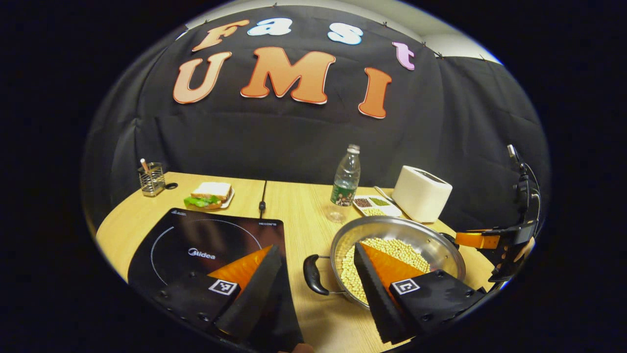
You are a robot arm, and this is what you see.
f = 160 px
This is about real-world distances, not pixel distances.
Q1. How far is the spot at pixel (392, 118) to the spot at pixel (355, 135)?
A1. 9.1 inches or so.

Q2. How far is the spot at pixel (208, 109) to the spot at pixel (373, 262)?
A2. 30.2 inches or so.

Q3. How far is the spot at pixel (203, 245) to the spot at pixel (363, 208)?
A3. 18.7 inches or so.

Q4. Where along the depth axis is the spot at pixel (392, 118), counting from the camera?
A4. Roughly 26.1 inches.

